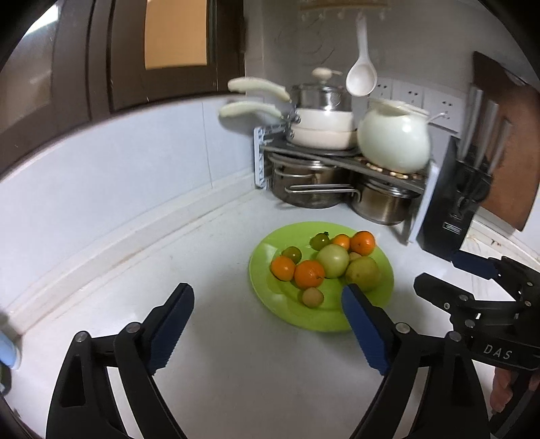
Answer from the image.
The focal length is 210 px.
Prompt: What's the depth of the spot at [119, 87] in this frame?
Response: Looks like 0.246 meters.

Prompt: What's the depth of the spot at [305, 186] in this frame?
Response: Looks like 0.401 meters.

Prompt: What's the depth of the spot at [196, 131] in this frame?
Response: Looks like 0.367 meters.

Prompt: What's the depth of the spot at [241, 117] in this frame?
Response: Looks like 0.432 meters.

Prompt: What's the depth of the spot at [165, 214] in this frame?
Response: Looks like 0.374 meters.

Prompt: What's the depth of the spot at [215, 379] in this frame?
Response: Looks like 0.177 meters.

